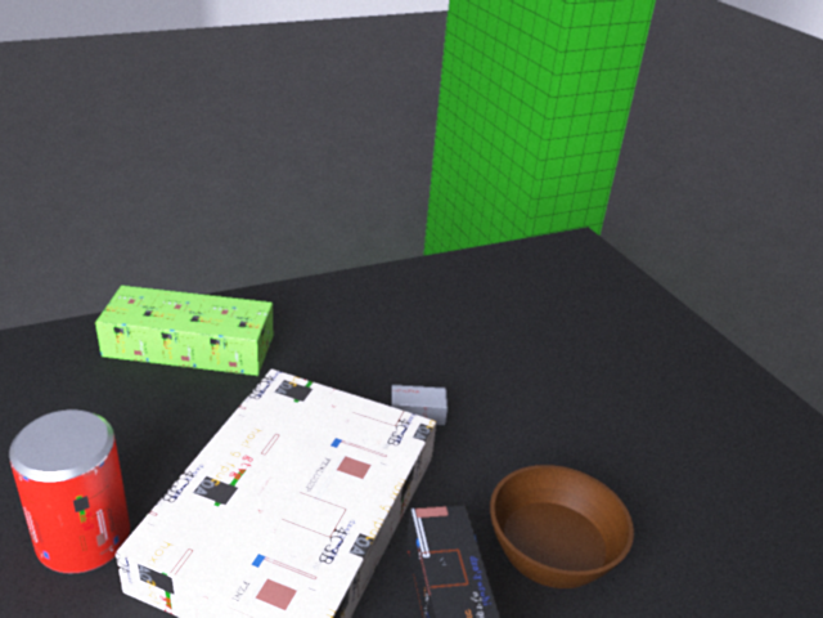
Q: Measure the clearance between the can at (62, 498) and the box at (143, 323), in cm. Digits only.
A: 19.2
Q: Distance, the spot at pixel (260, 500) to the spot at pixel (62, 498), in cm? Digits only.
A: 14.8
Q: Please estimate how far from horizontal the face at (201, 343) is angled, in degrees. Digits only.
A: 90
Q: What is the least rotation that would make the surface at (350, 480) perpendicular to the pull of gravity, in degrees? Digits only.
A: 0
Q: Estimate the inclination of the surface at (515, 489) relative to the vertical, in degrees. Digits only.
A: 21
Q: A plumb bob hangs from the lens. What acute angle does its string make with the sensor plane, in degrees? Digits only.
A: 34
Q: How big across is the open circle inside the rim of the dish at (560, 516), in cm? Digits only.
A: 10.7
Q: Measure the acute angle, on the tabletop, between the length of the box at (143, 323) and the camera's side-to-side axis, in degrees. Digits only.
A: 5
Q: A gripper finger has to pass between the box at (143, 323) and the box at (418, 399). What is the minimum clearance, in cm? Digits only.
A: 14.1
